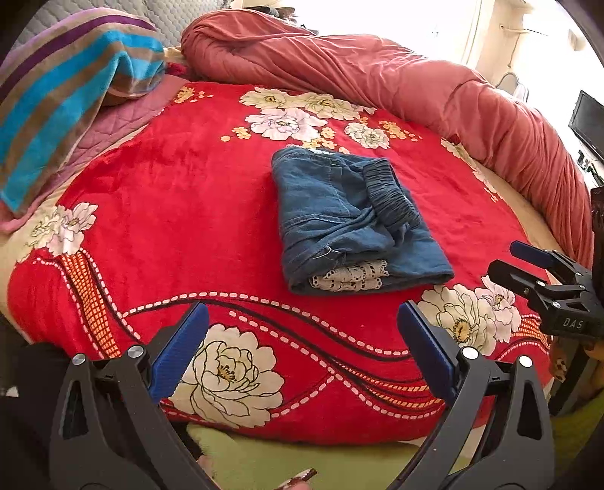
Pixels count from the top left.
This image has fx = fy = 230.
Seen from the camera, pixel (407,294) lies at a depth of 21 centimeters.
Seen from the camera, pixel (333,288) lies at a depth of 19 centimeters.
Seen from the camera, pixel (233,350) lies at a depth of 16 centimeters.
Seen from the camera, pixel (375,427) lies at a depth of 14 centimeters.
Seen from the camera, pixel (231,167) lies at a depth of 30 centimeters.
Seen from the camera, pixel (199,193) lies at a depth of 26 centimeters.
